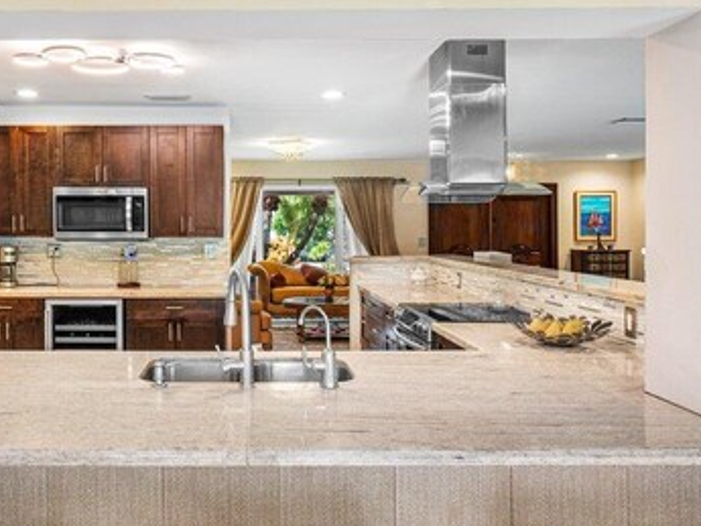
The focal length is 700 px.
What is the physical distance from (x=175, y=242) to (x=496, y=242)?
558 cm

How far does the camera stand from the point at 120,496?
1708mm

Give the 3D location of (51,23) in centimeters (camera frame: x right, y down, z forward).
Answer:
(-76, -61, 168)

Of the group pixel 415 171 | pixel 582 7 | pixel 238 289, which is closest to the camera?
pixel 582 7

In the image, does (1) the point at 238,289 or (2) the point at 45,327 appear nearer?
(1) the point at 238,289

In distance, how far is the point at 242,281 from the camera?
214cm

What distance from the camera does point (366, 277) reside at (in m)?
6.38

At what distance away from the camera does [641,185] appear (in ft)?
33.4

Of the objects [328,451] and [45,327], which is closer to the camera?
[328,451]

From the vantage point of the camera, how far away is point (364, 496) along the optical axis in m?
1.79

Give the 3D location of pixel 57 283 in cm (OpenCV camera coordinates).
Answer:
(-235, 16, 536)

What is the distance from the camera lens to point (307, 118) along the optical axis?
233 inches

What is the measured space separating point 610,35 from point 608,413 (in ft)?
3.27

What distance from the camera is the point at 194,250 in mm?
5589

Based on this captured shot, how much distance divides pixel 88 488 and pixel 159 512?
0.19m

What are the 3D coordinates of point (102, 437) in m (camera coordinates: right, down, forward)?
(-0.53, 0.38, 1.45)

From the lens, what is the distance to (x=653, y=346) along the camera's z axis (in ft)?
6.56

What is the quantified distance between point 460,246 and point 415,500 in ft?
26.5

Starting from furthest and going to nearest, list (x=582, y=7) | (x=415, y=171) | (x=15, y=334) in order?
(x=415, y=171) → (x=15, y=334) → (x=582, y=7)

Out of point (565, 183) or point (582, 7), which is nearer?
point (582, 7)

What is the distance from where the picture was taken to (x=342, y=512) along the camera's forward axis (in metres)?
1.78

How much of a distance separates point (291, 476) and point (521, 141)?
639 centimetres

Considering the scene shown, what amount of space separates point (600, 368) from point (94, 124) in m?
4.14
